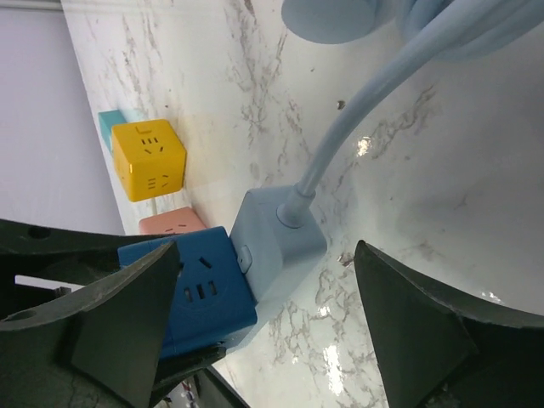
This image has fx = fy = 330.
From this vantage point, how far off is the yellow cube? 13.1 inches
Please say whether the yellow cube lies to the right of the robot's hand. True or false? False
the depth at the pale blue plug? 5.9 inches
